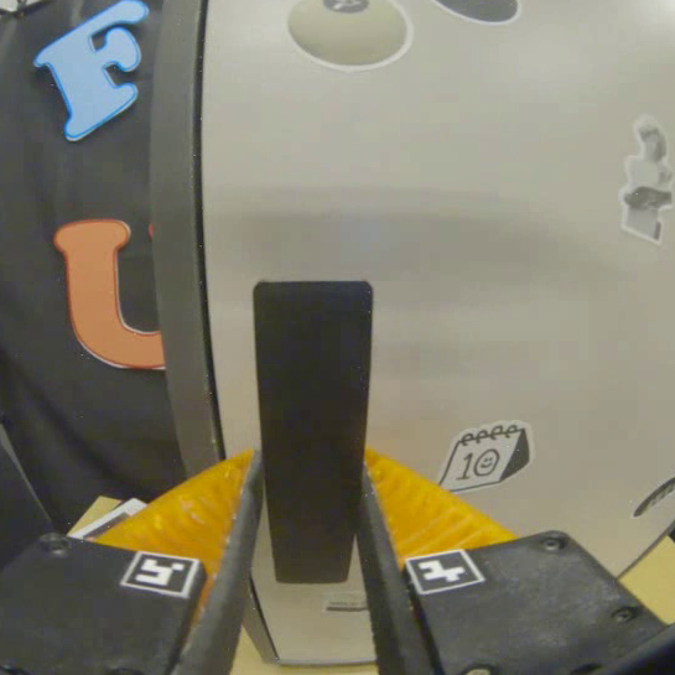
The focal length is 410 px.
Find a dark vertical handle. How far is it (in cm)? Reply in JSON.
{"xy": [311, 313], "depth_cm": 10.5}
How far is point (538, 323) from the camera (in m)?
0.13
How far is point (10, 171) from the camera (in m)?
0.67
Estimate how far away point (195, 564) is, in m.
0.06
